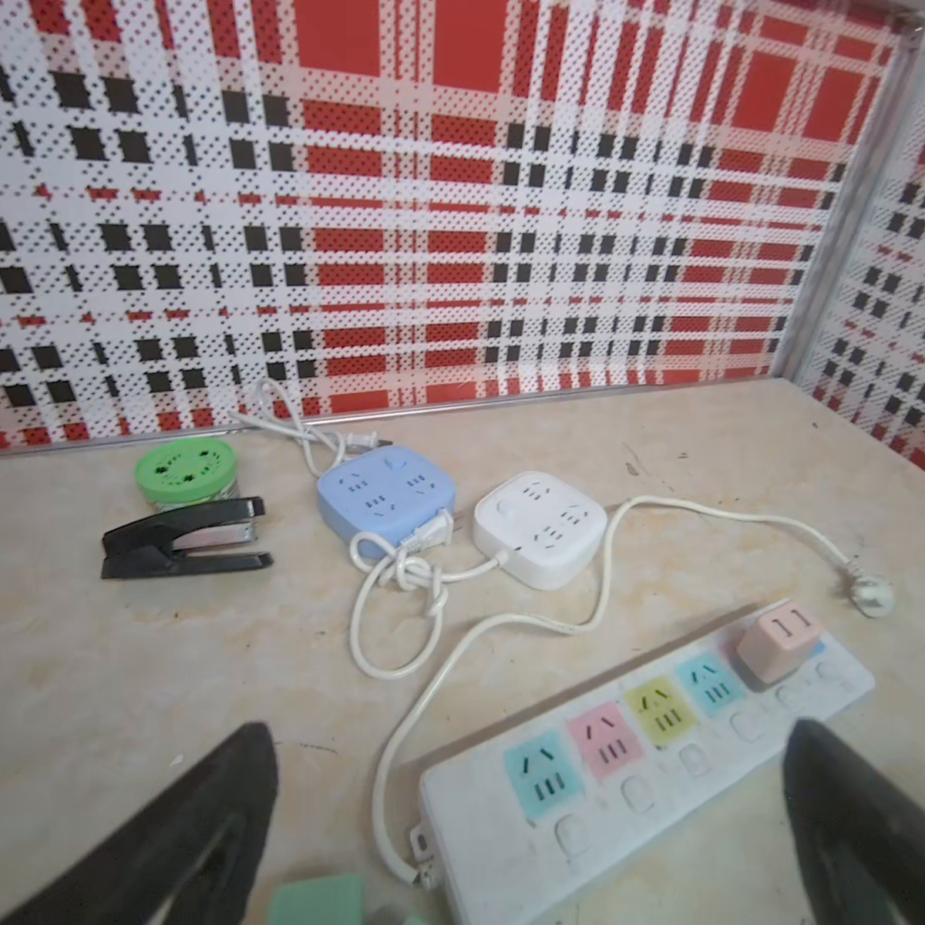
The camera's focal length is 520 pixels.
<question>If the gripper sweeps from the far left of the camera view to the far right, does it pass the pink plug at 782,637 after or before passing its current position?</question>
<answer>after</answer>
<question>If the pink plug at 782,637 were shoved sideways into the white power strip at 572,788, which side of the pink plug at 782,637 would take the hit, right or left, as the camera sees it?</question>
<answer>left</answer>
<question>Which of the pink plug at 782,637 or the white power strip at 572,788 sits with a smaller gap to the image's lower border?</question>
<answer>the white power strip</answer>
